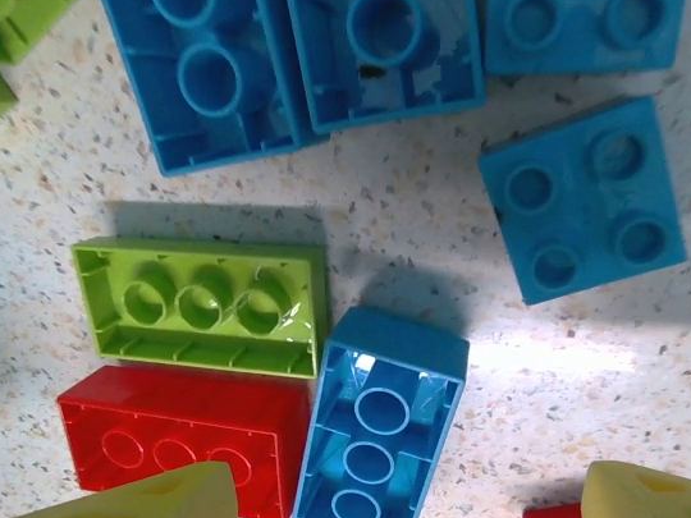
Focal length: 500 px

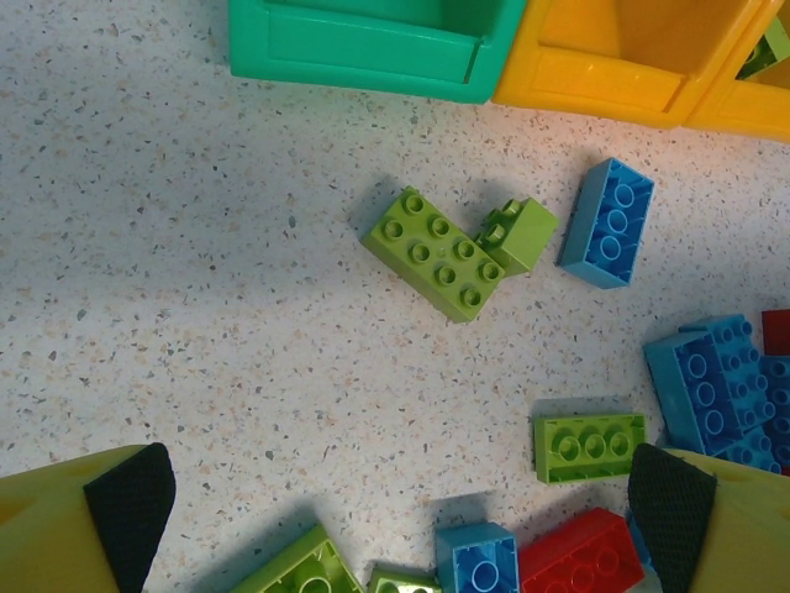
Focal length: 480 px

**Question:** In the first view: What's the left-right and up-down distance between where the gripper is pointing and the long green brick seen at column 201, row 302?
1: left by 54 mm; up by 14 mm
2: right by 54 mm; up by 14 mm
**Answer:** 1

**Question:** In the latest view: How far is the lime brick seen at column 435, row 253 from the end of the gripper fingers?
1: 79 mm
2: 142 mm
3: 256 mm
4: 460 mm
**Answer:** 2

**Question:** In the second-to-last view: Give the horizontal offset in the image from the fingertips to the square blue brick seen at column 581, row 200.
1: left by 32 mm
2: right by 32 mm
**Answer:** 2

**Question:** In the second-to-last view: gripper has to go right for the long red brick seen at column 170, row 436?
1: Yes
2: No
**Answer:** 2

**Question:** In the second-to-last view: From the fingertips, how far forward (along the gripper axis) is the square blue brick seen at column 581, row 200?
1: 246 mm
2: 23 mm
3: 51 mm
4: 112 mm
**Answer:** 2

